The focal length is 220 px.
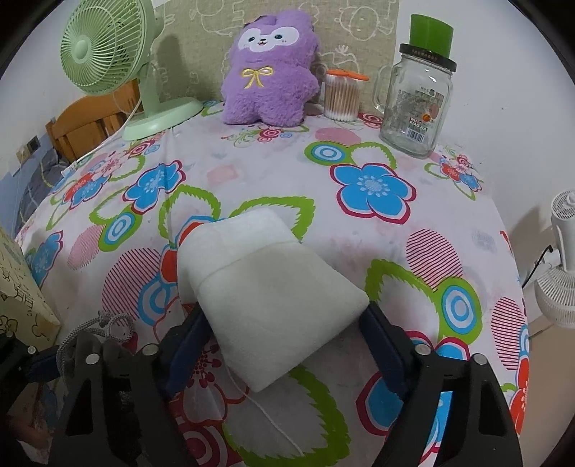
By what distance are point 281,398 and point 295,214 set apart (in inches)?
4.88

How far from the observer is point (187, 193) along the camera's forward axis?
183 mm

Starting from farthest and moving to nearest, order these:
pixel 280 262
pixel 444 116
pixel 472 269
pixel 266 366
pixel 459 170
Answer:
pixel 459 170 > pixel 444 116 > pixel 472 269 > pixel 280 262 > pixel 266 366

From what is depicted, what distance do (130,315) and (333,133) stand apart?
0.939 feet

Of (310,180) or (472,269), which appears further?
(310,180)

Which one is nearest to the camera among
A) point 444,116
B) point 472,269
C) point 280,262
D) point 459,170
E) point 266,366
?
point 266,366

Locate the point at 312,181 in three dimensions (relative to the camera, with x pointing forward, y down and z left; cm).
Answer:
(19.0, -5.8, -2.4)

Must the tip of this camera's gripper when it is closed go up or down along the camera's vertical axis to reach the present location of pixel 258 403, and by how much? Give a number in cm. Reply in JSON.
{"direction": "down", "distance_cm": 4.1}

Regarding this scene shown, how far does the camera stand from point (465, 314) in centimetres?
11.0

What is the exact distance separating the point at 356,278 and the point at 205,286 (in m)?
0.088

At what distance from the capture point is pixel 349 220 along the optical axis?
16.0 centimetres

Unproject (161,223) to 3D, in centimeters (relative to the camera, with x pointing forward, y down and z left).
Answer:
(16.2, -1.9, 10.3)

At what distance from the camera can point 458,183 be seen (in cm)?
20.2

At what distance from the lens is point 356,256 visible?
0.141 m

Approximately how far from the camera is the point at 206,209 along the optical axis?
6.67 inches

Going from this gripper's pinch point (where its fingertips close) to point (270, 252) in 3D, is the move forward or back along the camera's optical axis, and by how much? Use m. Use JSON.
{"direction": "back", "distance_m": 0.021}

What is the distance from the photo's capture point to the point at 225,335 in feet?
0.278

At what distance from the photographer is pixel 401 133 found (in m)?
0.218

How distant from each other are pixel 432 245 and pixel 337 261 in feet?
0.270

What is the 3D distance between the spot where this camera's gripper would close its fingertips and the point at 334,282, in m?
0.038

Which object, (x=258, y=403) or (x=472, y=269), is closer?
(x=258, y=403)

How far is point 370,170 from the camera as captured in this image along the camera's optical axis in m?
0.203

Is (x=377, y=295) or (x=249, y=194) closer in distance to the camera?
(x=377, y=295)

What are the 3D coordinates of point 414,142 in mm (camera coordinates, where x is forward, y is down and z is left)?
(214, -125, -156)

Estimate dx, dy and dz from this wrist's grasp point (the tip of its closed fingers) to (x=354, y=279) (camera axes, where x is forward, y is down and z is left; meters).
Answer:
(0.001, -0.016, -0.041)

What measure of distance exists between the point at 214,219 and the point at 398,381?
0.509 ft

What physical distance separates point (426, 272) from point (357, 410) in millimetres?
101
